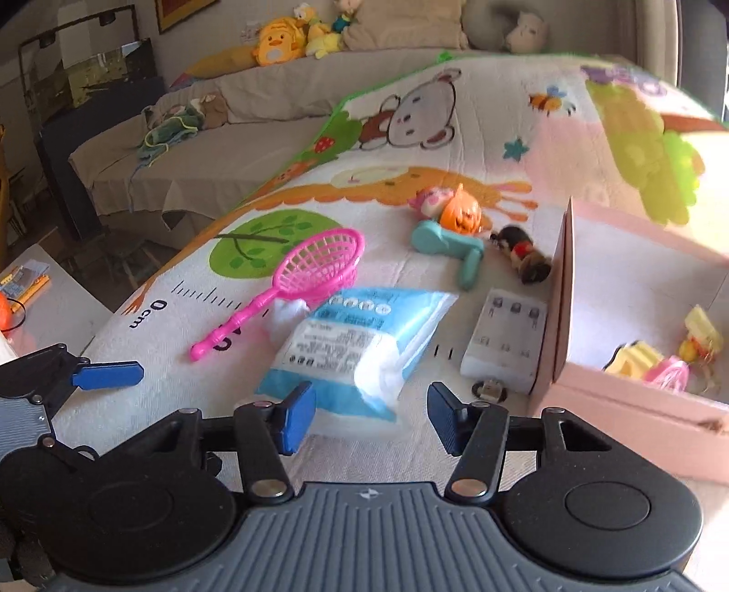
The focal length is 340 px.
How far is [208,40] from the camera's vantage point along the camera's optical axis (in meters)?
1.38

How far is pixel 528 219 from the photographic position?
35.7 centimetres

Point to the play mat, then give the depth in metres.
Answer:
[456,150], 0.533 metres

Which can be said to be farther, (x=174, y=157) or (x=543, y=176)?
(x=174, y=157)

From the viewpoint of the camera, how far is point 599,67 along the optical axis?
1.269ft

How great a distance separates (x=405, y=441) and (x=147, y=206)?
1404 mm

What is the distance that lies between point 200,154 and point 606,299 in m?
1.26

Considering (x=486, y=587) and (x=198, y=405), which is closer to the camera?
(x=486, y=587)

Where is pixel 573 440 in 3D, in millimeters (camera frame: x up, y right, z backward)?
(-35, 54, -73)

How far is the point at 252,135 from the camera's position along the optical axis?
1108mm

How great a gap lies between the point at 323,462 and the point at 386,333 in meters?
0.08

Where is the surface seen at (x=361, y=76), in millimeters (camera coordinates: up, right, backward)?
(855, -26, -1049)

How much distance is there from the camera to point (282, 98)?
4.097 ft

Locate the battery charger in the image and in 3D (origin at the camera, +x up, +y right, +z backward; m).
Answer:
[506, 342], at (-0.023, 0.091, -0.211)

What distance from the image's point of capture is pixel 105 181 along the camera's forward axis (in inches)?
48.85

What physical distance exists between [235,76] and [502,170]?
4.875 feet

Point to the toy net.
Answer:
[296, 283]

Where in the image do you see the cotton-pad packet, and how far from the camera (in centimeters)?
(360,342), 15.6 centimeters

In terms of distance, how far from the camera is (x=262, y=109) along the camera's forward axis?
4.325 ft

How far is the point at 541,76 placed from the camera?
432 millimetres
